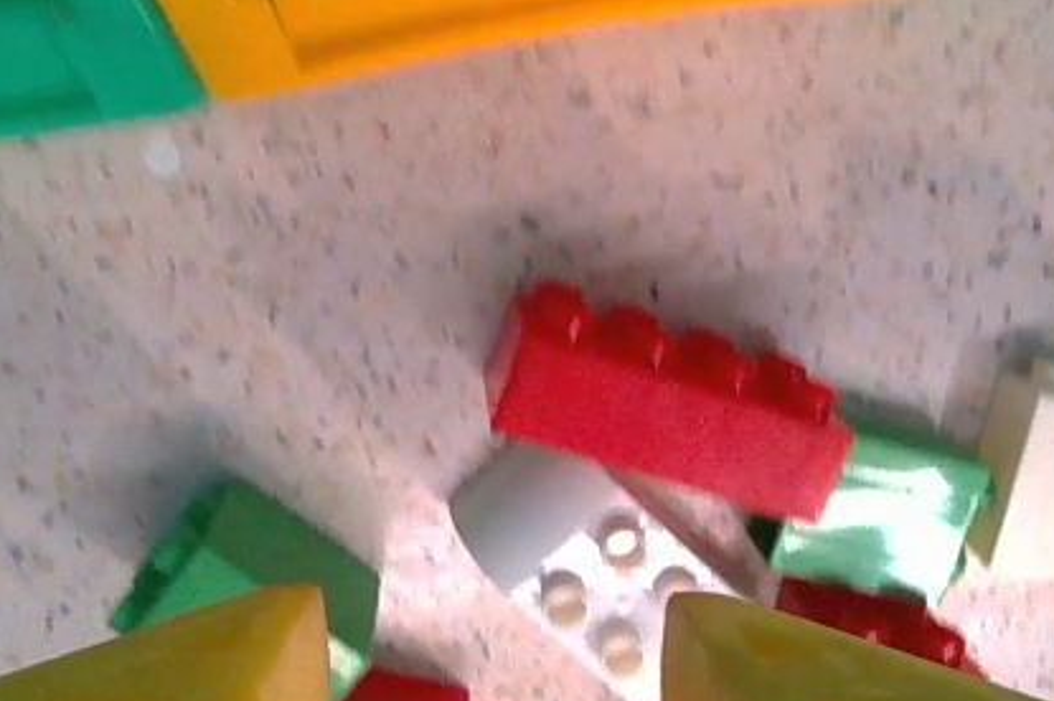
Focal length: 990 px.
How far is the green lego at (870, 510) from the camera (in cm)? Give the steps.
True size ≈ 3.4 cm
Edges: (854, 587), (888, 428)
Apparent size = sqrt((888 - 854)^2 + (587 - 428)^2) = 163 px
Depth = focal length * true size / apparent size = 990 * 3.4 / 163 = 20.7 cm
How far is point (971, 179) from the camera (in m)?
0.200
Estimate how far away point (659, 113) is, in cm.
19.5
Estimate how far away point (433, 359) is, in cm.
20.4
